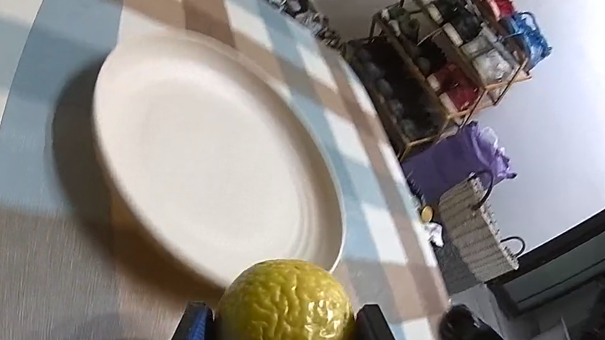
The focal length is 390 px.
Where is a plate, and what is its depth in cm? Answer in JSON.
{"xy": [205, 150], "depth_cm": 28.6}
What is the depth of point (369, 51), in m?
2.17
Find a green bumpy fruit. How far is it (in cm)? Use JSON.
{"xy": [285, 321], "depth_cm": 10.7}
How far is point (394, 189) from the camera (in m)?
0.57
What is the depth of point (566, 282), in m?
2.89
